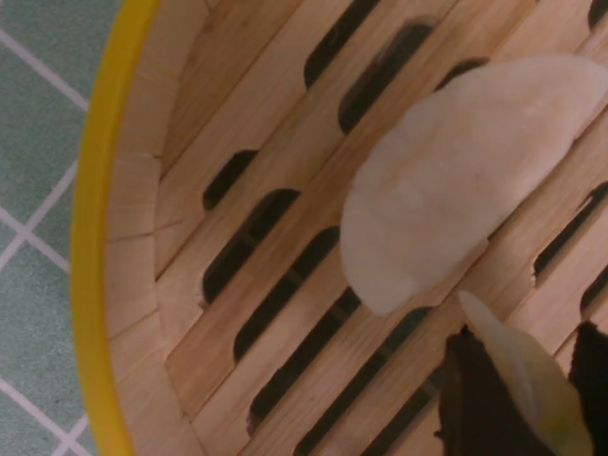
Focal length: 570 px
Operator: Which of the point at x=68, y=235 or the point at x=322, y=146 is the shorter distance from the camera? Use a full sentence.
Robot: Depth-wise, of the point at x=68, y=235 and the point at x=322, y=146, the nearer is the point at x=322, y=146.
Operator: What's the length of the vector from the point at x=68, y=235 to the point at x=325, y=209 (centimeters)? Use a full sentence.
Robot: The distance of the point at x=68, y=235 from the point at x=325, y=209 is about 8.2 cm.
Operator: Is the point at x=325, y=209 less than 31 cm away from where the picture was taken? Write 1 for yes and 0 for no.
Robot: 1
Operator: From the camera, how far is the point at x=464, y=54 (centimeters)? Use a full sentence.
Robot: The camera sees the point at x=464, y=54 at a depth of 14.0 cm.
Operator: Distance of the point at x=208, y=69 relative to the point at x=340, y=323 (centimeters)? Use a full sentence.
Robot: The distance separating the point at x=340, y=323 and the point at x=208, y=69 is roughly 7.0 cm.
